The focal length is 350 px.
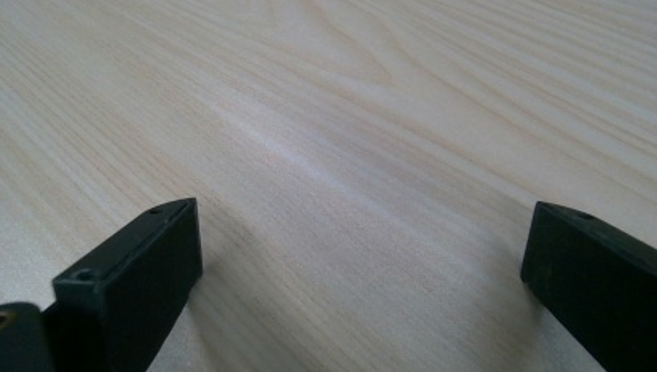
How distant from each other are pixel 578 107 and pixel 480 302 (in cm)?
8.5

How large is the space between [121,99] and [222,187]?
5.6cm

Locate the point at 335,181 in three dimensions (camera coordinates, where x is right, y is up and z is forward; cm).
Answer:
(0.2, 0.2, 11.2)

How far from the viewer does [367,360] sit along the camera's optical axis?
89 mm

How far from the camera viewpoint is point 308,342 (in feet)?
0.30

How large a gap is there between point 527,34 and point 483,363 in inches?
5.15

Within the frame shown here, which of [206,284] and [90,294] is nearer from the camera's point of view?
[90,294]

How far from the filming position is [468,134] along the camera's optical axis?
4.77 inches

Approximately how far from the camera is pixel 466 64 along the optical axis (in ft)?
0.45

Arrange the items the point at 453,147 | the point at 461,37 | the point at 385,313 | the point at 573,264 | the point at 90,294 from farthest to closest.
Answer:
the point at 461,37, the point at 453,147, the point at 385,313, the point at 573,264, the point at 90,294

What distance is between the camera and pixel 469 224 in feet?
0.35

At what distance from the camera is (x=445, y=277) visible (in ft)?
0.32

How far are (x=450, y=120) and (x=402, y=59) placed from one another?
33 millimetres

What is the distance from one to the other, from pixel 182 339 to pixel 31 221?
0.06 metres

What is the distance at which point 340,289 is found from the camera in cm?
9.7

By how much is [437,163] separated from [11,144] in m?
0.15

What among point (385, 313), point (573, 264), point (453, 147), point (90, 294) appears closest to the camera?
point (90, 294)

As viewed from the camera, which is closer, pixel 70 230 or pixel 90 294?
pixel 90 294

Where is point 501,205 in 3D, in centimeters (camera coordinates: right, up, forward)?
(5.4, -0.6, 10.9)

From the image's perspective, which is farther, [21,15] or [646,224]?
[21,15]

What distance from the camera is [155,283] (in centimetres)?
6.2

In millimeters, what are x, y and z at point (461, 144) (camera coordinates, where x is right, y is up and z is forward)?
(46, 14, 119)

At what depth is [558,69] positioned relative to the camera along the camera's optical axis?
136 millimetres
